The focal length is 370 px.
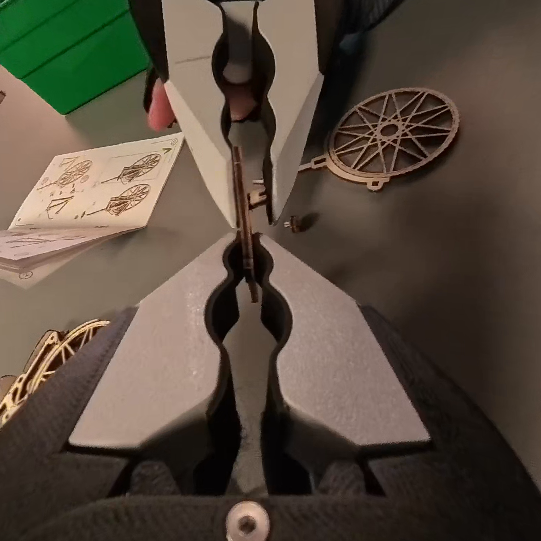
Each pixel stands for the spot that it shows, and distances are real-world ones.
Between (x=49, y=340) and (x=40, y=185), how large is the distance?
7.78 inches

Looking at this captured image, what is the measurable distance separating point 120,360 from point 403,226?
0.467ft

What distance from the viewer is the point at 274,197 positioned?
149 mm

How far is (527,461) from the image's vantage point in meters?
0.12

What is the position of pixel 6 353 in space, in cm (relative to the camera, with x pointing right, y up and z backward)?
(-17.5, -5.5, -23.5)

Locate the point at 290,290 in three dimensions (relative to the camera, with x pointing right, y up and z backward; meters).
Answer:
(0.005, -0.006, -0.102)

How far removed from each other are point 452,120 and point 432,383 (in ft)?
0.55

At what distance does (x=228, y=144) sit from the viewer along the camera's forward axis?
0.484 ft

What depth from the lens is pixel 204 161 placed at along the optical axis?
15.0 cm

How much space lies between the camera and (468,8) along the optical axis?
23.8 centimetres

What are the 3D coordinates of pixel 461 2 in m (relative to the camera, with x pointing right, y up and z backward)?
(0.119, 0.169, -0.243)

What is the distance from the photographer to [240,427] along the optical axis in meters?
0.16

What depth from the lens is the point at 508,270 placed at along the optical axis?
15.1cm

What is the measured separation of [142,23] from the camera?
0.15 m

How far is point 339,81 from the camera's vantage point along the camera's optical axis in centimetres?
24.9
